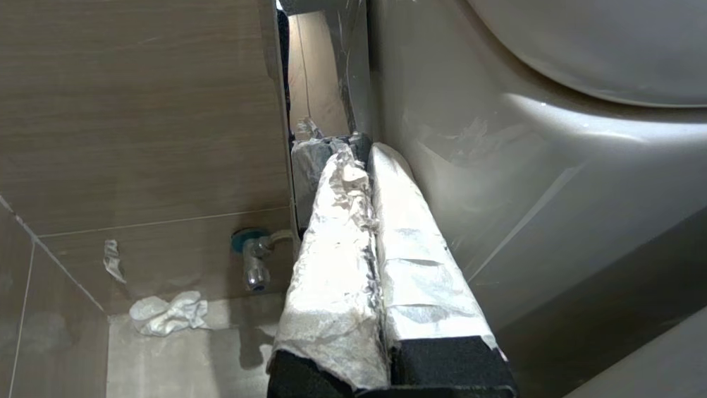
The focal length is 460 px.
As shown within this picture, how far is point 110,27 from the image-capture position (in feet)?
1.124

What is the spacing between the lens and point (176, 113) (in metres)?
0.434

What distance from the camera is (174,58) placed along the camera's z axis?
37.9cm

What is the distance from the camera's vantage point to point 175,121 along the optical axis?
0.443 meters

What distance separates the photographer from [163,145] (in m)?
0.470
